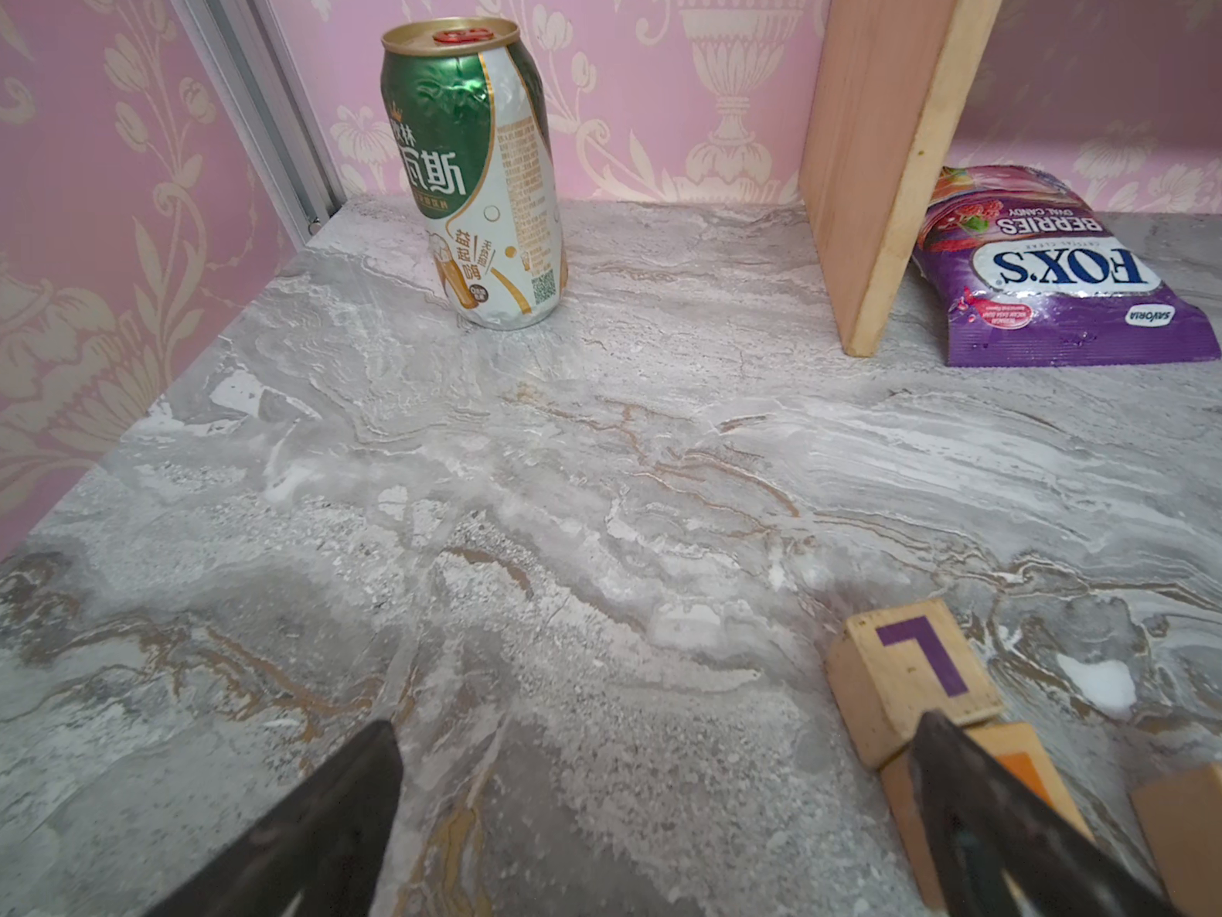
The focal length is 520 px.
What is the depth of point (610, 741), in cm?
15.1
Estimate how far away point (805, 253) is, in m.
0.331
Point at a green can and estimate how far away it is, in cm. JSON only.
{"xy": [477, 173], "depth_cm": 21.5}
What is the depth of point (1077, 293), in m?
0.257
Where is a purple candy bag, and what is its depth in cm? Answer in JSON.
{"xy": [1046, 270], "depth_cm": 25.9}
